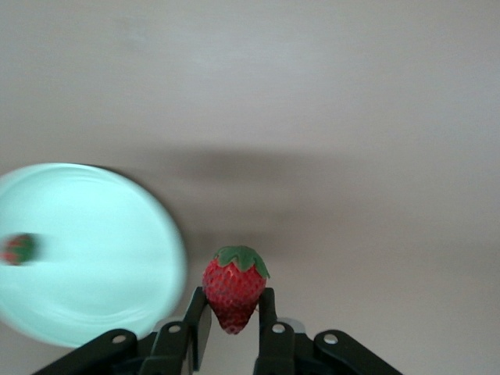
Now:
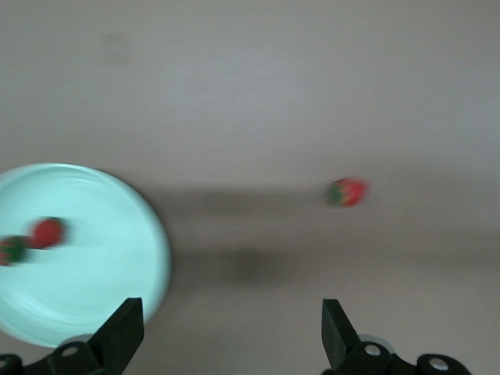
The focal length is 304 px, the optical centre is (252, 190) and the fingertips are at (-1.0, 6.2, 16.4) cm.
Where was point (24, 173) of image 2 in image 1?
[31, 172]
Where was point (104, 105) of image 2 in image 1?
[115, 99]
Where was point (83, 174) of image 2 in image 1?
[91, 173]
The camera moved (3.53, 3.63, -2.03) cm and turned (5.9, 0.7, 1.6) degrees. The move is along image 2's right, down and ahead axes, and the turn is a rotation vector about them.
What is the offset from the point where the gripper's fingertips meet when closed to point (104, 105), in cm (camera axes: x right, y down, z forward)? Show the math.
Same point in image 1: (115, 99)
Lens distortion: small
With the camera's turn undone = (115, 99) rotated by (-5.9, -0.7, -1.6) degrees = (112, 136)
Parallax in y = 136 − 105 = 31 px
Pixels from centre = 136 − 190 = -54 px
Depth = (focal length × move down − pixels from centre × move ahead) / parallax = (304 × 3.63 − (-54) × (-2.03)) / 31 = (1103.52 − 109.62) / 31 = 993.9 / 31 = 32.1 cm
Right of the camera ≈ -15.8 cm
Down from the camera ≈ -9.1 cm
Offset = (right, down, depth) − fingertips = (-15.8, -9.1, 32.1) − (-1.0, 6.2, 16.4) = (-14.8, -15.3, 15.7) cm
If I closed now, would that point be between the fingertips? no
